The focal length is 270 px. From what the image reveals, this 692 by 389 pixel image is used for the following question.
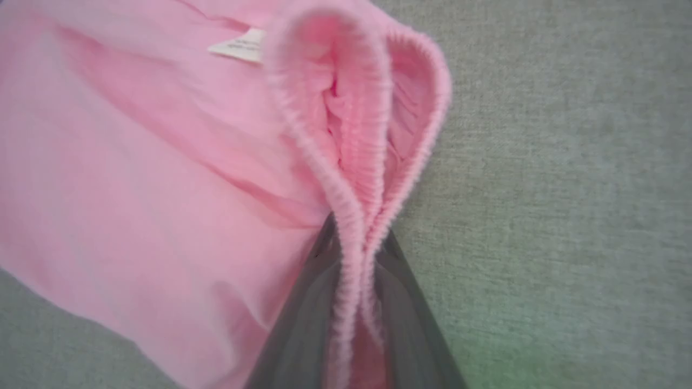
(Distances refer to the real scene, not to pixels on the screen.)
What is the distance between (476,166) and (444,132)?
0.02 metres

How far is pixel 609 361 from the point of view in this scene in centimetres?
7.6

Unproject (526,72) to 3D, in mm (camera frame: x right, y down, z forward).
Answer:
(65, -44, 96)

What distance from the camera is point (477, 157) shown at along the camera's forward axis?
94 mm

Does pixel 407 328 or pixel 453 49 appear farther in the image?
pixel 453 49

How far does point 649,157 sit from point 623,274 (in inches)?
1.54

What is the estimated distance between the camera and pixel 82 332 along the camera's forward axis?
0.12 meters

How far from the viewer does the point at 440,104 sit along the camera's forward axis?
91 mm

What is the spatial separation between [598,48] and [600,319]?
0.09 m

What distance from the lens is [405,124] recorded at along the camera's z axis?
94 millimetres

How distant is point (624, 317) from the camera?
7.7 cm

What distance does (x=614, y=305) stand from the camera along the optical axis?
78mm

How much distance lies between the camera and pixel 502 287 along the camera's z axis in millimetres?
85

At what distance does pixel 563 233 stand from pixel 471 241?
2.8cm

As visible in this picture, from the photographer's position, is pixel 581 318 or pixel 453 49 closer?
pixel 581 318

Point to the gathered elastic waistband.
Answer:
[357,178]

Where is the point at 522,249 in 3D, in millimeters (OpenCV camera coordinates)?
(57, 18, 86)
